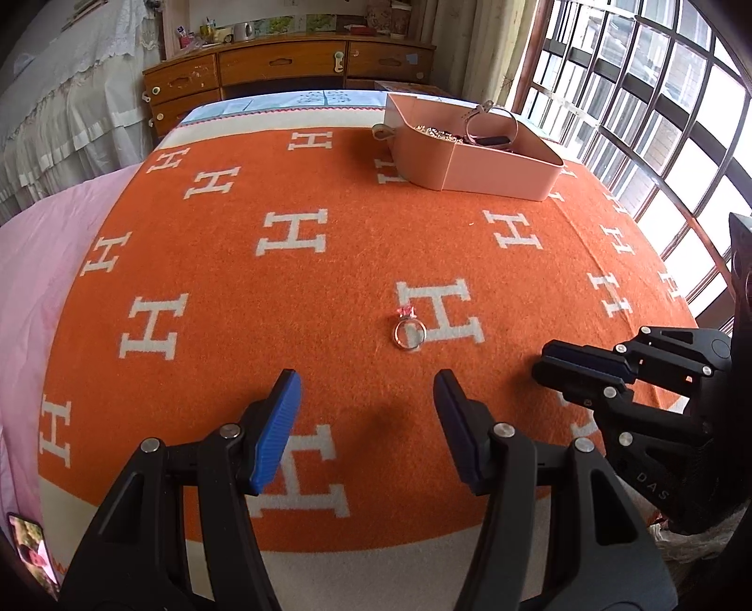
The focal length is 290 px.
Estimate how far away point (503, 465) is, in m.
0.061
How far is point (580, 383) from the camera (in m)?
0.111
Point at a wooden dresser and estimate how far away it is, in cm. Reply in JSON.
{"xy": [292, 70], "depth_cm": 83.4}
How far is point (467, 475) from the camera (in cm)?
6.8
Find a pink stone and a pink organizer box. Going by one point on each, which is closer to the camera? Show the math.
Pink stone: pixel (410, 330), depth ~ 15.5 cm
Pink organizer box: pixel (474, 156), depth ~ 20.9 cm
Compare the depths: 15.5 < 20.9
Answer: pink stone
